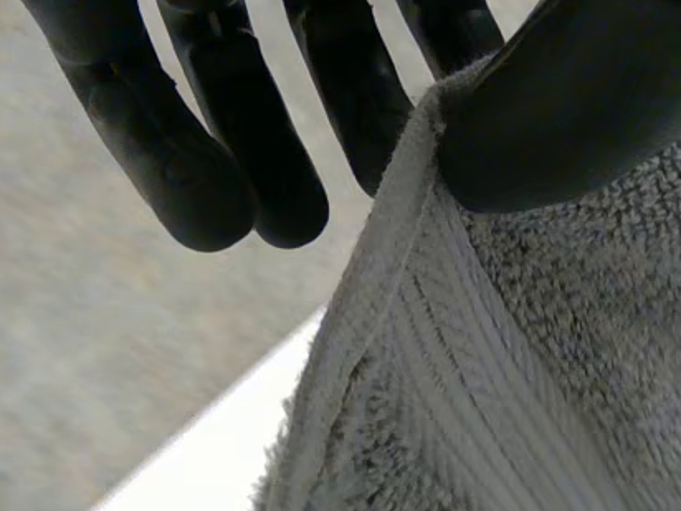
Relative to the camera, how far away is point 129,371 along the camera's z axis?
0.641 m

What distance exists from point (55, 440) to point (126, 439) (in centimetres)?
6.2

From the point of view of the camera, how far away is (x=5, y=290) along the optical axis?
0.601 metres

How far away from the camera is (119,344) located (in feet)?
2.085

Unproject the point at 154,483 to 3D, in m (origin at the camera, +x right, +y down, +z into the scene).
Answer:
(-0.167, 0.206, 0.600)

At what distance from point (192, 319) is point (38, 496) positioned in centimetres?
21.3

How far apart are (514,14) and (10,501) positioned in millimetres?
722

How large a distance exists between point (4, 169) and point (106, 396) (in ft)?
0.741

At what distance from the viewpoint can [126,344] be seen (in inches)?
25.11

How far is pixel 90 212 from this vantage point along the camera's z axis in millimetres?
615

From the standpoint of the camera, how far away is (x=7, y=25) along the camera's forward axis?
0.579 meters

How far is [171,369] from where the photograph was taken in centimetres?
65.3

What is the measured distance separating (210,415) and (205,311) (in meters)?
0.101

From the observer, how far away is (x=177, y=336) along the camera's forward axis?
0.652 meters

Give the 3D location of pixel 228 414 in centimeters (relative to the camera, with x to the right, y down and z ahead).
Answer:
(-10.3, 14.8, 61.7)

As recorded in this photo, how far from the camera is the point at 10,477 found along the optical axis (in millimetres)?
620

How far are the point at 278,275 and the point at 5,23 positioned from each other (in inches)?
12.90

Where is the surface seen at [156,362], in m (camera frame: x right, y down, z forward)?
(-0.178, 0.104, 0.648)
